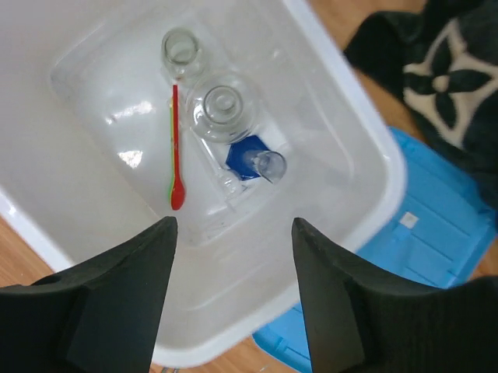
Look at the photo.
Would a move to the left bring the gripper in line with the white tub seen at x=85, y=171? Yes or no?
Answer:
yes
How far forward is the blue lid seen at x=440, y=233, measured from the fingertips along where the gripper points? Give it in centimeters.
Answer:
Around 13.3 cm to go.
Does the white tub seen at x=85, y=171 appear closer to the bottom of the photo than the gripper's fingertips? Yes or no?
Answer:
No.
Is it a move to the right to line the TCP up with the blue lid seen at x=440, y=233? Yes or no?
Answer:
yes
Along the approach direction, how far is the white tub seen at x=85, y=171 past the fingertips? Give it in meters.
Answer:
Around 0.121 m to go.
